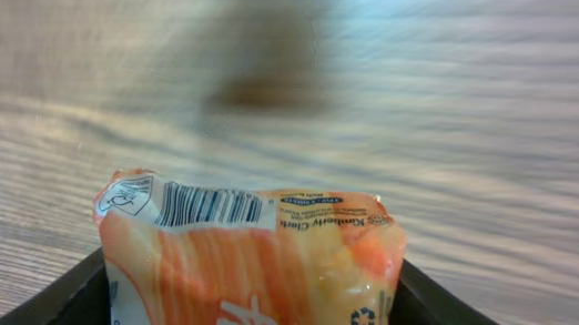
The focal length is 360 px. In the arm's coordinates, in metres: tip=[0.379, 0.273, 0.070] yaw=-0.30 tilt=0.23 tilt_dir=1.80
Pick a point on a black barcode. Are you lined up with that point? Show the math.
Black barcode: at (212, 206)
Where the gripper would land: (264, 161)
Error right in the picture ~ -0.004 m
Error up in the picture ~ 0.024 m (as if seen from straight overhead; perspective puts the point's pixel below the landing spot)
Picture right, in the arm's axes = (cos(yaw), sin(yaw)) = (cos(-0.30), sin(-0.30)) = (0.955, -0.296)
Picture up, in the arm's axes = (-sin(yaw), cos(yaw)) = (0.296, 0.955)
Move = error right * picture right + error up * picture up = -0.004 * (0.955, -0.296) + 0.024 * (0.296, 0.955) = (0.003, 0.024) m
New position = tip + move = (0.379, 0.273) + (0.003, 0.024) = (0.382, 0.297) m
Distance to move = sqrt(0.003**2 + 0.024**2) = 0.024 m
Lined up (within 0.02 m)? 0.024 >= 0.02, so no
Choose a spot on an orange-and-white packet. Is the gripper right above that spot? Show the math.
Orange-and-white packet: at (260, 257)
Where the gripper would land: (264, 161)
Error right in the picture ~ 0.006 m
Error up in the picture ~ 0.019 m (as if seen from straight overhead; perspective puts the point's pixel below the landing spot)
Picture right, in the arm's axes = (cos(yaw), sin(yaw)) = (cos(-0.30), sin(-0.30)) = (0.955, -0.296)
Picture up, in the arm's axes = (-sin(yaw), cos(yaw)) = (0.296, 0.955)
Move = error right * picture right + error up * picture up = 0.006 * (0.955, -0.296) + 0.019 * (0.296, 0.955) = (0.011, 0.016) m
New position = tip + move = (0.379, 0.273) + (0.011, 0.016) = (0.390, 0.289) m
Distance to move = sqrt(0.011**2 + 0.016**2) = 0.019 m
Lined up (within 0.02 m)? 0.019 < 0.02, so yes
